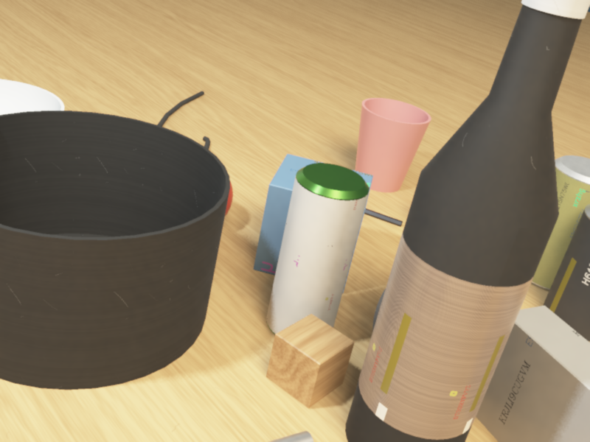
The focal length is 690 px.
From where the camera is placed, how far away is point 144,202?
586 mm

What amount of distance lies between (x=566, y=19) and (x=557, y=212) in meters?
0.098

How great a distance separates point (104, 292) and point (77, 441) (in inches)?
3.53

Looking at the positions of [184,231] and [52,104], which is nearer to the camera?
[184,231]

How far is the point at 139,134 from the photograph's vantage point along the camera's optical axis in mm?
562

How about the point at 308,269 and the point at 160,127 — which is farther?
the point at 160,127

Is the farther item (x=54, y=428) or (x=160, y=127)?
(x=160, y=127)

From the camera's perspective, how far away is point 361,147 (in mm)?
800

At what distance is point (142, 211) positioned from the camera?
590mm

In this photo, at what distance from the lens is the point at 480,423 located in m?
0.488

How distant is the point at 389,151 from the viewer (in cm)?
77.7

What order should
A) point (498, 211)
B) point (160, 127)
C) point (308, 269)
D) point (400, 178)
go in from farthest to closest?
point (400, 178), point (160, 127), point (308, 269), point (498, 211)

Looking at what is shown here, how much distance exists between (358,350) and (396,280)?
0.526ft

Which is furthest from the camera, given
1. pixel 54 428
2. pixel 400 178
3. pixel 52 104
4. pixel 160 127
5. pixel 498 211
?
pixel 400 178

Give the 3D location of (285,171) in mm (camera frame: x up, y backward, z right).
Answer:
(43, -598, -8)

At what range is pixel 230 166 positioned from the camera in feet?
2.600

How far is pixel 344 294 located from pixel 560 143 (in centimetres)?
66.8

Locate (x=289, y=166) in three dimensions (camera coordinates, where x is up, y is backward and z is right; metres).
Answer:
(0.049, -0.609, -0.005)

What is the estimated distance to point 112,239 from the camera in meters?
0.395

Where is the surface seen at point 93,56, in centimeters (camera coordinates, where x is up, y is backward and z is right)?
(25.3, -105.7, -31.0)

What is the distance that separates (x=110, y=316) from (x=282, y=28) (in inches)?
45.21

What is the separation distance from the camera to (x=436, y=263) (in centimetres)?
36.1

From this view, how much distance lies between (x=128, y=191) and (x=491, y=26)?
1.665 metres
